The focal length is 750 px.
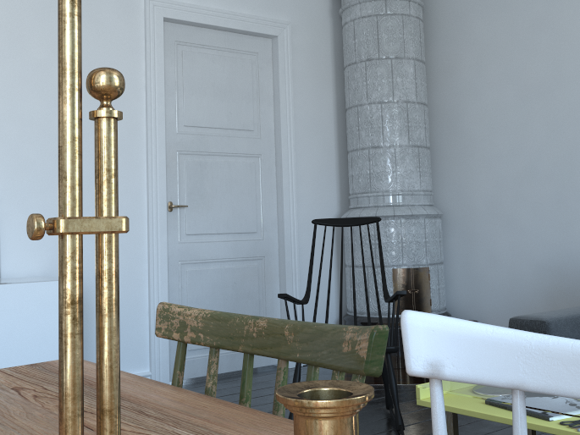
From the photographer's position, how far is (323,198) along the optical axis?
5.54 m

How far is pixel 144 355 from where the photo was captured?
4627mm

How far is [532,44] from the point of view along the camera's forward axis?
191 inches

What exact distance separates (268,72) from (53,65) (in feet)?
5.27

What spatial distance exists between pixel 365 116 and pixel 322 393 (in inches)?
200

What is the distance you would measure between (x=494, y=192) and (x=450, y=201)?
397mm

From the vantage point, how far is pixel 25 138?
422 centimetres

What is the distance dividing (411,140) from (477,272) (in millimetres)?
1032

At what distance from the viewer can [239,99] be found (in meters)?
5.18

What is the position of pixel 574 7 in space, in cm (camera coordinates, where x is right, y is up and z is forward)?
(179, 132, 461)

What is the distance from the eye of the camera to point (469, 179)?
5307 millimetres

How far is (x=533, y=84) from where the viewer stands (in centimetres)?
486

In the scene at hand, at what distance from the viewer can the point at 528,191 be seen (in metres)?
4.92

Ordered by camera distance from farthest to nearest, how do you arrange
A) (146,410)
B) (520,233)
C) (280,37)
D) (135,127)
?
(280,37) > (520,233) > (135,127) > (146,410)

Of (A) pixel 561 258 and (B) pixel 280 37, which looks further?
(B) pixel 280 37

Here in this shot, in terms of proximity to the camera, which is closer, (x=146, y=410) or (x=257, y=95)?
(x=146, y=410)

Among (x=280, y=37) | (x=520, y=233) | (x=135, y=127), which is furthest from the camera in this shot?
(x=280, y=37)

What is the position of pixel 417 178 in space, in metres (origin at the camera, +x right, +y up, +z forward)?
(0.89, 0.28, 5.22)

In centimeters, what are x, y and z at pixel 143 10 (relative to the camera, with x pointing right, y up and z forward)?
(-94, 133, 469)

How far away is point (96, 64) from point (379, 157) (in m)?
2.01

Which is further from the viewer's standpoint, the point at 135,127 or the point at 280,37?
the point at 280,37

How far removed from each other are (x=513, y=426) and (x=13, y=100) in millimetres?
3999

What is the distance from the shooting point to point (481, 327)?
28.5 inches
